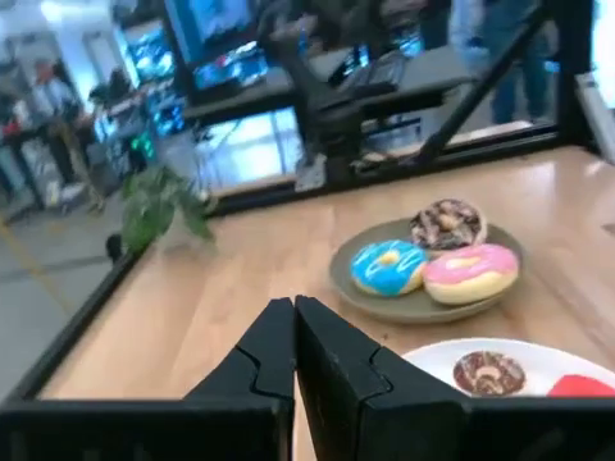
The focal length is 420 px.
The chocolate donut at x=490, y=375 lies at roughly 309 mm from the camera.
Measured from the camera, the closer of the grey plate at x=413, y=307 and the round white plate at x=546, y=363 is the round white plate.
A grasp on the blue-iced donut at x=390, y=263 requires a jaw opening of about 74 mm.
